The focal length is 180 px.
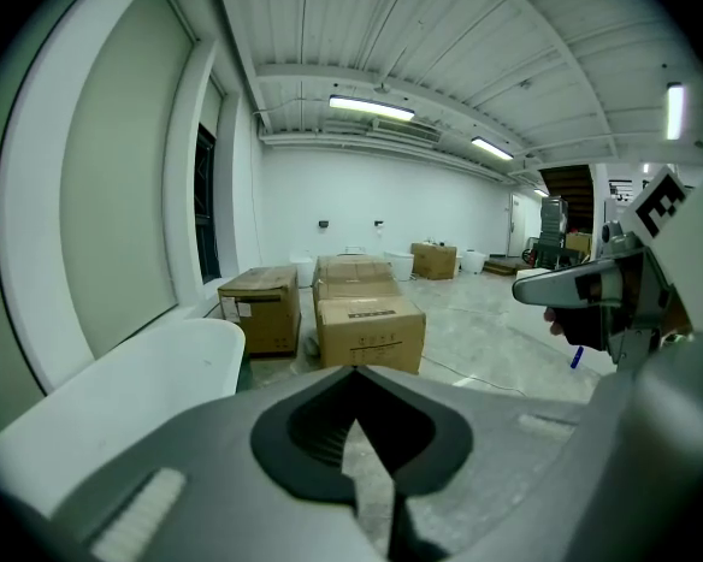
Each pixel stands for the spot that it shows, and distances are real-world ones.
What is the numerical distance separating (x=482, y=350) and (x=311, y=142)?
3492 mm

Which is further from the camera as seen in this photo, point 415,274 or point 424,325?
point 415,274

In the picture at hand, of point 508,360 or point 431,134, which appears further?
point 431,134

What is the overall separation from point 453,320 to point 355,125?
10.386ft

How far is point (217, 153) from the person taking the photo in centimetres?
137.3

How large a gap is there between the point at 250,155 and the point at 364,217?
6.892ft

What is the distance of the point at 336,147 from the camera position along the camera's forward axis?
2759mm

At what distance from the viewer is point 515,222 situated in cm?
417.3

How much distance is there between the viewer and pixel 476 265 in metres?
3.683

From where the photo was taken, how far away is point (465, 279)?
3147 mm

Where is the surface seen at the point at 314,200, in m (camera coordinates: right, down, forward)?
(-0.636, -1.402, 2.960)

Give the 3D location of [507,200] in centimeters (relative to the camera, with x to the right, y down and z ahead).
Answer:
(442.3, -226.1, 397.6)

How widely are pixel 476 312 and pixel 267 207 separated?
11.094 feet

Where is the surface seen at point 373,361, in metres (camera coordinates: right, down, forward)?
(0.116, 0.421, 0.902)

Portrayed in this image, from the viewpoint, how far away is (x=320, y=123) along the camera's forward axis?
2433 mm

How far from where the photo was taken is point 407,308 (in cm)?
95.9

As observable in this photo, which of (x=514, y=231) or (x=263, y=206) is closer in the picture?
(x=263, y=206)

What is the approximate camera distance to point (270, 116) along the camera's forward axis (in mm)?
2044

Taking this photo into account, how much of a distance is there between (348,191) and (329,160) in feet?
2.166

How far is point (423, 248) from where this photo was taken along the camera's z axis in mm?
3271

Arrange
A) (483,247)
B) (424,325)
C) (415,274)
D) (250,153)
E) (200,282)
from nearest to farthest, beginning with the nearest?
1. (424,325)
2. (200,282)
3. (250,153)
4. (415,274)
5. (483,247)

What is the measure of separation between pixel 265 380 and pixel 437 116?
381.0 centimetres

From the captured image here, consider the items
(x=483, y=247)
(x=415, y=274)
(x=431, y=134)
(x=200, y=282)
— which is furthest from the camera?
(x=483, y=247)
